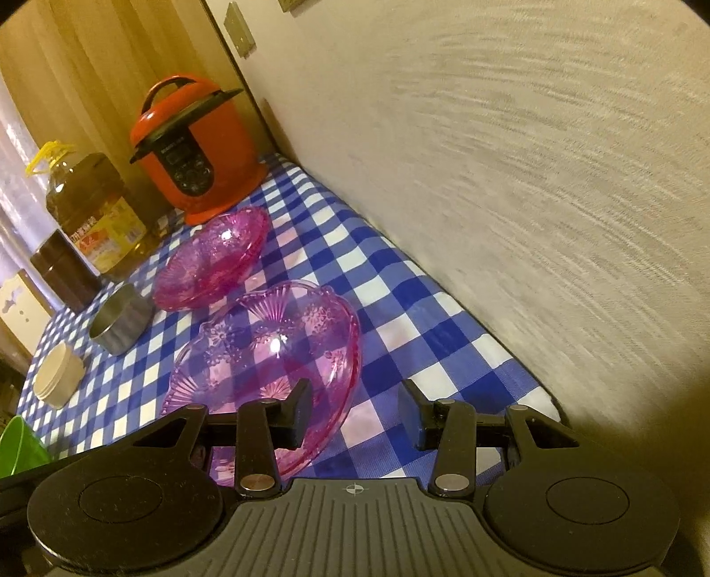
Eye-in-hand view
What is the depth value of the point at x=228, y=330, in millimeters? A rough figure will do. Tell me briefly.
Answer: Its depth is about 317 millimetres.
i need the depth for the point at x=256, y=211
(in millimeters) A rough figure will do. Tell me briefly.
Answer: Estimated at 398 millimetres.
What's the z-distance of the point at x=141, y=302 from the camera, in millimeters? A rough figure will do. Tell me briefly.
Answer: I'd estimate 419 millimetres.
